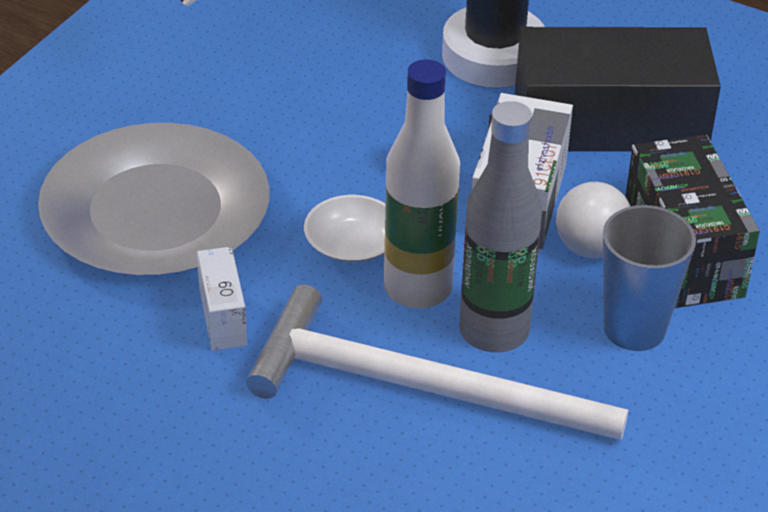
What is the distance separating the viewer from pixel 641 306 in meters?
1.467

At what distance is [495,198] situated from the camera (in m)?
1.404

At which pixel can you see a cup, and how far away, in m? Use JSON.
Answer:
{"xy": [641, 286], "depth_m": 1.448}

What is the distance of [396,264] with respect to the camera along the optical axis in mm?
1519

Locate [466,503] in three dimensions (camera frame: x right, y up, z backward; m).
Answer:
(0.063, -0.190, -1.390)

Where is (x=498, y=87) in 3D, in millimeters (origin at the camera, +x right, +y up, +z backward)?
(111, 164, -1762)

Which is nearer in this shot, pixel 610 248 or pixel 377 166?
pixel 610 248

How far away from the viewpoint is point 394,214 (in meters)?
1.484

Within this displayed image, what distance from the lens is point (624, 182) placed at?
5.471 feet

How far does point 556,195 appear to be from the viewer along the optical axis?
5.381ft

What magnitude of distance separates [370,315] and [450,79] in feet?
1.106

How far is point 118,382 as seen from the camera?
1.476 m

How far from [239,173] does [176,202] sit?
0.212 ft

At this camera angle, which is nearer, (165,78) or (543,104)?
(543,104)

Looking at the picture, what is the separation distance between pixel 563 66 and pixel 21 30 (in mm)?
1958

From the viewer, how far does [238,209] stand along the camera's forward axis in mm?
1617

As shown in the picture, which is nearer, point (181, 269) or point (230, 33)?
point (181, 269)

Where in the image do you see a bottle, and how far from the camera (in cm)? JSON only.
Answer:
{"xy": [502, 238], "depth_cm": 141.9}

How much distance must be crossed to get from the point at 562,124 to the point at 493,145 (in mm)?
246
